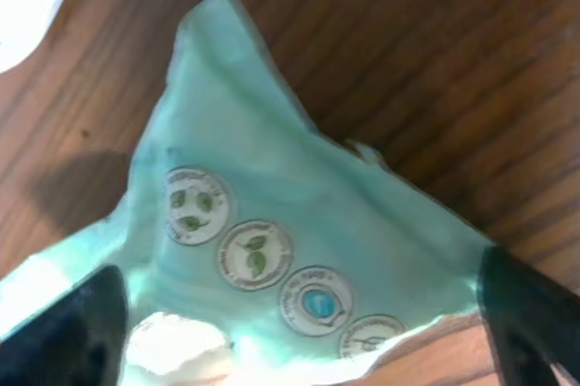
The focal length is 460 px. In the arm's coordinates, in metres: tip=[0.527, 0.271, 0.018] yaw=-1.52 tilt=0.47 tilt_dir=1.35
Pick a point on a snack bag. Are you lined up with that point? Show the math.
Snack bag: at (291, 259)
Spot straight below the gripper: (291, 298)
Gap right in the picture ~ 0.001 m
Gap up in the picture ~ 0.010 m
Picture right, in the arm's axes = (cos(yaw), sin(yaw)) = (cos(-1.52), sin(-1.52)) = (0.051, -0.999)
Picture up, in the arm's axes = (-sin(yaw), cos(yaw)) = (0.999, 0.051)
Move = gap right * picture right + gap up * picture up = 0.001 * (0.051, -0.999) + 0.010 * (0.999, 0.051) = (0.010, 0.000) m
Goal = tip + move = (0.527, 0.271) + (0.010, 0.000) = (0.537, 0.271) m
Length of the move = sqrt(0.010**2 + 0.000**2) = 0.010 m
Lined up (within 0.02 m)? 0.010 < 0.02, so yes
